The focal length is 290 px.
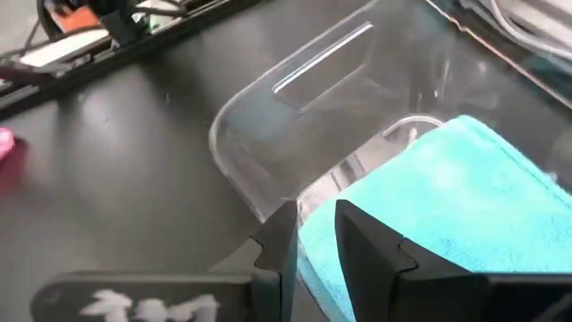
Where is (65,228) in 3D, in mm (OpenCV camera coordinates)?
(-219, 65, 283)

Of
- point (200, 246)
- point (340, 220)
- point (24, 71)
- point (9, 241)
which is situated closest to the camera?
point (340, 220)

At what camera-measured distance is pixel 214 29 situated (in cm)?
41.3

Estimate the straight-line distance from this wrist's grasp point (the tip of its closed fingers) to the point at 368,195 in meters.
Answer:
0.074

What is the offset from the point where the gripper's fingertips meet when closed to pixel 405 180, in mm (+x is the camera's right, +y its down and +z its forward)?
(58, -8, 60)

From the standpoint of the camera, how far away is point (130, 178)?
297mm

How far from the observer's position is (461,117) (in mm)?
178

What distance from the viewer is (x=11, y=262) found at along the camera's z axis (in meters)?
0.278

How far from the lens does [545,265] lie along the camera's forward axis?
131 mm

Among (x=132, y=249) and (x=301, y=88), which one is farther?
(x=301, y=88)

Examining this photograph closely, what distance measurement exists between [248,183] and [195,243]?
0.066 meters

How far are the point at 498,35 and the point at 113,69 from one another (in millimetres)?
480

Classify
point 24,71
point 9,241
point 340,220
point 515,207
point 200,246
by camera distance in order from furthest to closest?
point 24,71, point 9,241, point 200,246, point 515,207, point 340,220

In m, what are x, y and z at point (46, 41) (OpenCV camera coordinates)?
(-0.443, -0.224, 0.528)

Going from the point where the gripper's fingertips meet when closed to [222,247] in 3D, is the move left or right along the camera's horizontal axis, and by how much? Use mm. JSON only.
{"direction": "left", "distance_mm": 63}

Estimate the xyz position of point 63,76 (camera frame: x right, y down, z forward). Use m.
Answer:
(-0.326, -0.126, 0.416)

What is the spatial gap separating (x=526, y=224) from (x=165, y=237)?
0.249 metres

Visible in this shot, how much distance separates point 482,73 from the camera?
0.833 ft

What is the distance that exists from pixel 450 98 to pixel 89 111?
428 mm

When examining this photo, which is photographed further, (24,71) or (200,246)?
(24,71)

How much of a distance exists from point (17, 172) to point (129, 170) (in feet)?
0.567

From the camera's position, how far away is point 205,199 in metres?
0.260

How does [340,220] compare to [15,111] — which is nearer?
[340,220]

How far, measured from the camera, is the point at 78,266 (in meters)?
0.255

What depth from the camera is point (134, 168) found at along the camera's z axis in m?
0.304

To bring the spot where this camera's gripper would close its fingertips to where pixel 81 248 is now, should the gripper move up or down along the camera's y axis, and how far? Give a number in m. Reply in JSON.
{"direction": "down", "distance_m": 0.060}

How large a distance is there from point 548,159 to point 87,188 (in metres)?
0.412
